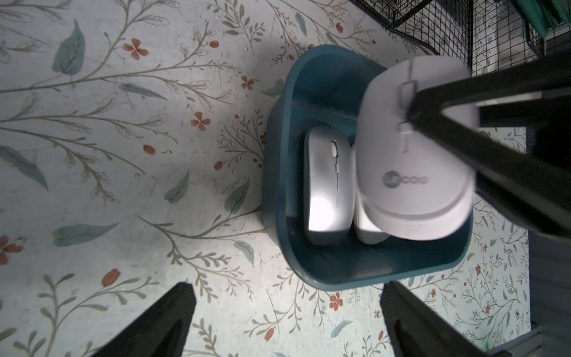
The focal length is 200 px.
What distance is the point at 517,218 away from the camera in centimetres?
10.5

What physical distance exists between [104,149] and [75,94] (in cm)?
3.7

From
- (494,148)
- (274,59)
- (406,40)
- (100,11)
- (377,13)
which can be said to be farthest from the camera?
(406,40)

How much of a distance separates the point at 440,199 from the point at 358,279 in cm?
7.6

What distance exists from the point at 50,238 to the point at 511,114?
27.4cm

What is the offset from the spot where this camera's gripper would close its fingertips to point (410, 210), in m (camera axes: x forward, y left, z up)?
(0.011, -0.067, 0.034)

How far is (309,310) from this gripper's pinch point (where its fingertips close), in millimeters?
131

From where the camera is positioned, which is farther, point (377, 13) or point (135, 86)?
point (377, 13)

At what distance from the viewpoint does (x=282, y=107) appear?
124 millimetres

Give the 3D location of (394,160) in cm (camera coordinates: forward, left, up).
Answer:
(10.8, -5.9, 0.9)

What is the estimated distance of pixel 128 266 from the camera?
138 mm

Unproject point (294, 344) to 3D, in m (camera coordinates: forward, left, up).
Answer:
(0.192, -0.010, -0.149)

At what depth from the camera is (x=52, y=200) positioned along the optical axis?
0.12 m

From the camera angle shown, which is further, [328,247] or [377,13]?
[377,13]

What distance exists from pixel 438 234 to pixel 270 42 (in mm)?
201

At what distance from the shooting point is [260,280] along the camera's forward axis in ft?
0.59

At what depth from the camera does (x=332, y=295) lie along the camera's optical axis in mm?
214

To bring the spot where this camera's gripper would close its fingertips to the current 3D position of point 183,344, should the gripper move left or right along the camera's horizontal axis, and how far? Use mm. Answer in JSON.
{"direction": "left", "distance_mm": 44}

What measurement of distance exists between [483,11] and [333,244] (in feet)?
1.85

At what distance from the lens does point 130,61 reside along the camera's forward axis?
0.14m

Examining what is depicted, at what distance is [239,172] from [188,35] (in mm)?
111

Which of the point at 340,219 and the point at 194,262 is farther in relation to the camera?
the point at 340,219

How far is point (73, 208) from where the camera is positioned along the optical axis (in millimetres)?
127

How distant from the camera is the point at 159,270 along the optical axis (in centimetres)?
14.7

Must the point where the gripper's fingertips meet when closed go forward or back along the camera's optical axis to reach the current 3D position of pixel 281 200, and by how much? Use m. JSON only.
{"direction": "forward", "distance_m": 0.025}

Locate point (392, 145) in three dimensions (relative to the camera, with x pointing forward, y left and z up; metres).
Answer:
(0.109, -0.059, 0.017)

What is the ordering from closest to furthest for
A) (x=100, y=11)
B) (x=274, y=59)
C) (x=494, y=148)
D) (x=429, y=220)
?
(x=494, y=148)
(x=429, y=220)
(x=100, y=11)
(x=274, y=59)
